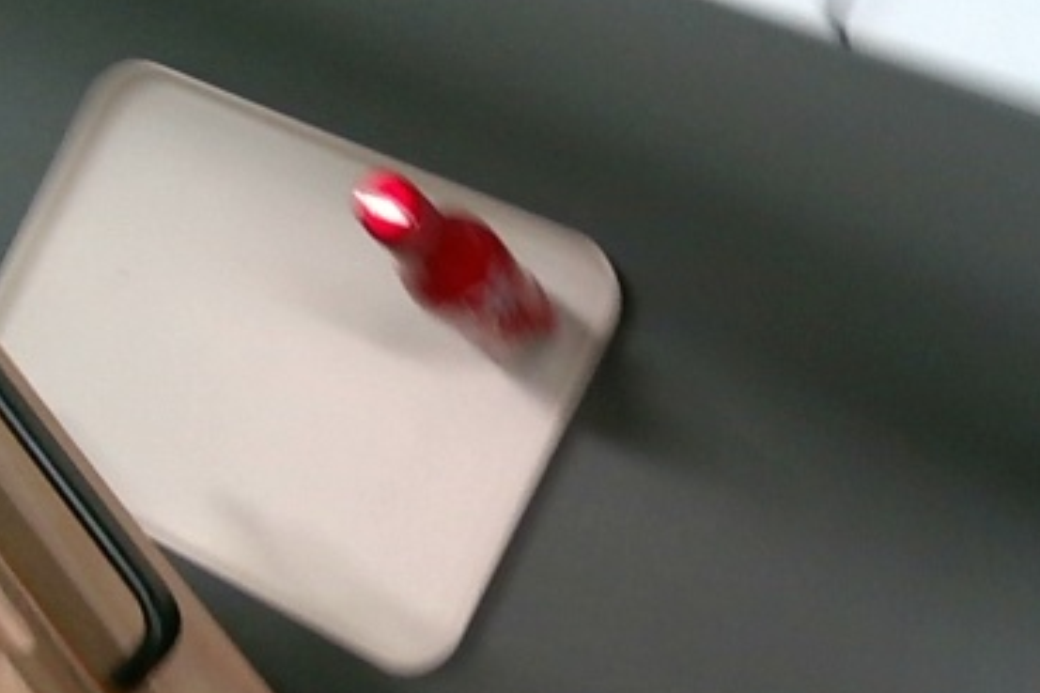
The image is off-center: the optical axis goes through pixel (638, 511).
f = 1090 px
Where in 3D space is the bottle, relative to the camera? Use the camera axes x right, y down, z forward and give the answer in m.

(-0.085, -0.116, 0.497)

